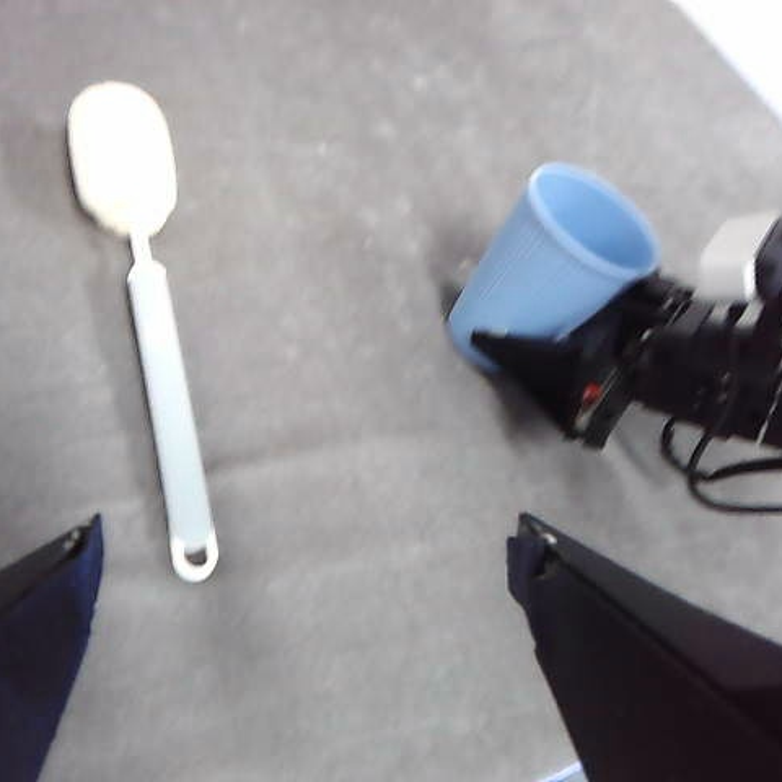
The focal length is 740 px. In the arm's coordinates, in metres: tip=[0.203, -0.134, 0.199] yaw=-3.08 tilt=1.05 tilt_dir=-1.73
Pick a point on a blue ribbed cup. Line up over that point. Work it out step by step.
Blue ribbed cup: pixel (548, 267)
Spot straight below the gripper: (126, 760)
Gap right in the image ≈ 0.158 m
Gap up in the image ≈ 0.212 m
Image right, in the arm's axes = (cos(yaw), sin(yaw)) = (cos(-3.08), sin(-3.08)) = (-0.998, -0.062)
Image up, in the arm's axes = (-sin(yaw), cos(yaw)) = (0.062, -0.998)
Move = gap right · image right + gap up · image up = 0.158 · (-0.998, -0.062) + 0.212 · (0.062, -0.998) = (-0.145, -0.221) m
Target = tip + move = (0.203, -0.134) + (-0.145, -0.221) = (0.058, -0.355) m
Length of the move = √((-0.145)² + (-0.221)²) = 0.264 m
Already lined up (within 0.02 m)? 0.264 ≥ 0.02, so no
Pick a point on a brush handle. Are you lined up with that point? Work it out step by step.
Brush handle: pixel (183, 476)
Spot straight below the gripper: (126, 760)
Gap right in the image ≈ 0.005 m
Gap up in the image ≈ 0.112 m
Image right, in the arm's axes = (cos(yaw), sin(yaw)) = (cos(-3.08), sin(-3.08)) = (-0.998, -0.062)
Image up, in the arm's axes = (-sin(yaw), cos(yaw)) = (0.062, -0.998)
Move = gap right · image right + gap up · image up = 0.005 · (-0.998, -0.062) + 0.112 · (0.062, -0.998) = (0.002, -0.112) m
Target = tip + move = (0.203, -0.134) + (0.002, -0.112) = (0.205, -0.246) m
Length of the move = √(0.002² + (-0.112)²) = 0.112 m
Lined up (within 0.02 m)? 0.112 ≥ 0.02, so no
